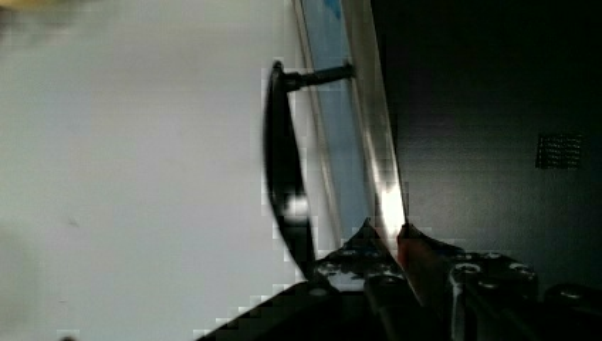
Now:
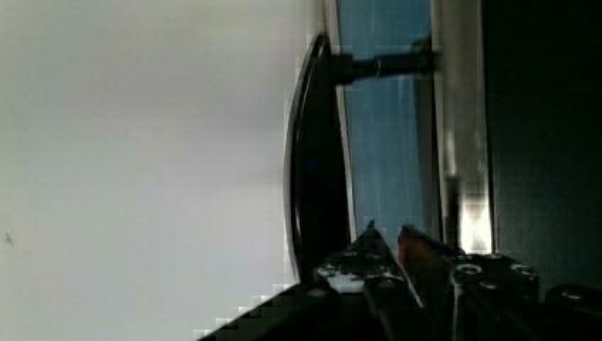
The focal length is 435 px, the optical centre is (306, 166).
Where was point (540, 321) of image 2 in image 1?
on the gripper
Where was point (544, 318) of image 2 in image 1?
on the gripper
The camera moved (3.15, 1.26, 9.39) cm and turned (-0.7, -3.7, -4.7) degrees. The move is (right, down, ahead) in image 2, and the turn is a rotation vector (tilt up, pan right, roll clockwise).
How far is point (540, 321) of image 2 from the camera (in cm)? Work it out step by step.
Match in image 1: it moves with the camera, so can't triangulate
Depth by eye ≈ 8.6 cm
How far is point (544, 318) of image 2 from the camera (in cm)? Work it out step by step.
Match in image 1: it moves with the camera, so can't triangulate
Depth by eye ≈ 8.7 cm
